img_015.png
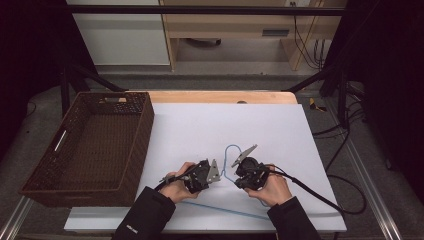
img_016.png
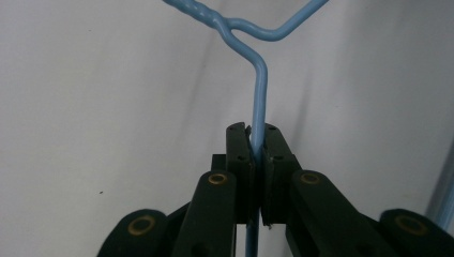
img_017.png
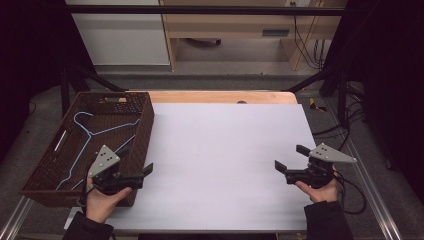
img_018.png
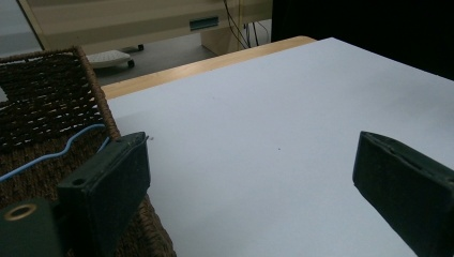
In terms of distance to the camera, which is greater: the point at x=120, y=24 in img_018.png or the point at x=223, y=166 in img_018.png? point at x=120, y=24 in img_018.png
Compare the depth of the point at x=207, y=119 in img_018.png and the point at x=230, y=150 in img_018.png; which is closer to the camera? point at x=230, y=150 in img_018.png
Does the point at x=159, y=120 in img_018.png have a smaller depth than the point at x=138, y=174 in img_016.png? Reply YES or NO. NO
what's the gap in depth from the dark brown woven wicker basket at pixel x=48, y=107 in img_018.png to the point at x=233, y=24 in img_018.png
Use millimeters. 1255
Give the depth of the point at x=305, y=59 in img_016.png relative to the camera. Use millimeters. 136
